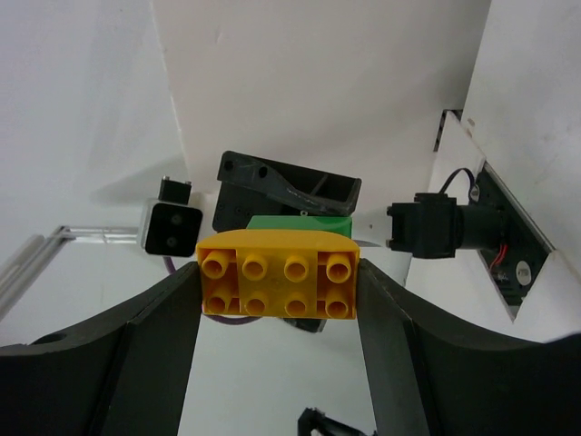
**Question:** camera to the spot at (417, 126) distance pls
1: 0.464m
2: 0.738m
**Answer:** 2: 0.738m

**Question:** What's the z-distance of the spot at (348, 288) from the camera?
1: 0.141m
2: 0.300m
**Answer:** 1: 0.141m

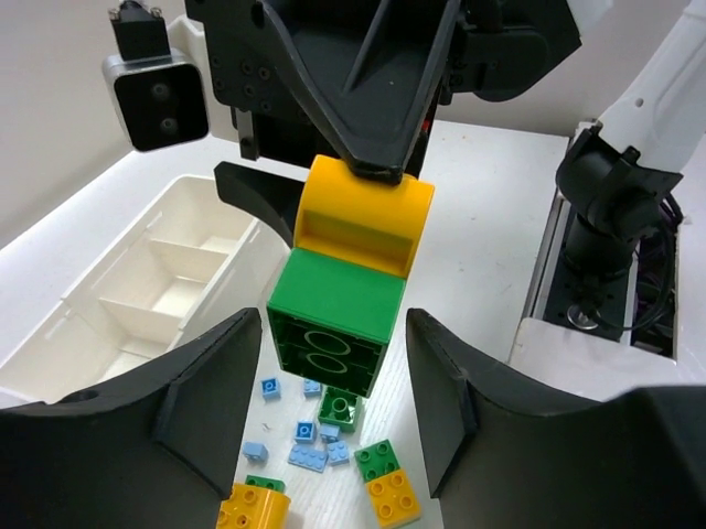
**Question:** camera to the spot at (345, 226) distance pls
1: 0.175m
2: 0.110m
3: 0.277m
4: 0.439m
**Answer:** 2: 0.110m

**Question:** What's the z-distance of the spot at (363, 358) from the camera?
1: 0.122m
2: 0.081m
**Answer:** 1: 0.122m

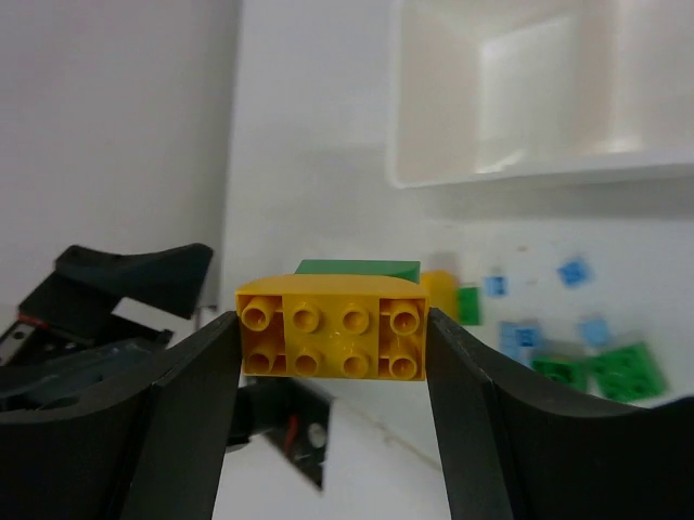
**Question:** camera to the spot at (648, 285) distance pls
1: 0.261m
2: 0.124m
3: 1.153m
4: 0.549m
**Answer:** 1: 0.261m

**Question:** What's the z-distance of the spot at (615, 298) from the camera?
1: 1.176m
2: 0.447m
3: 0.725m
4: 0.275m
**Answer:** 4: 0.275m

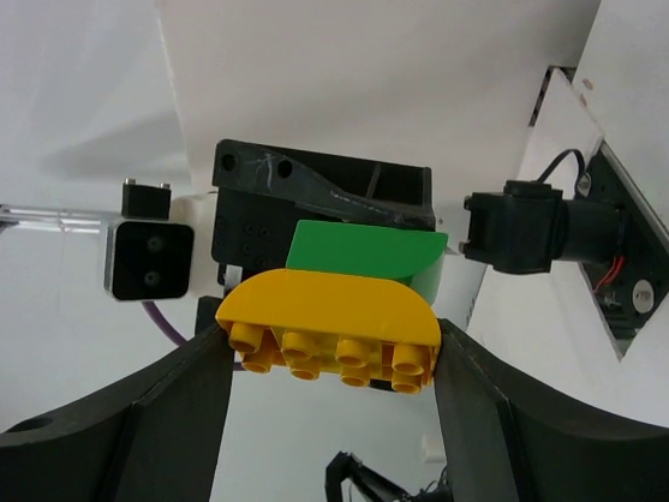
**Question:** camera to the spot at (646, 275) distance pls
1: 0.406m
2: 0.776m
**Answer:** 1: 0.406m

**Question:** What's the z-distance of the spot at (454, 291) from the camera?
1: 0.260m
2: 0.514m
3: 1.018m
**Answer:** 3: 1.018m

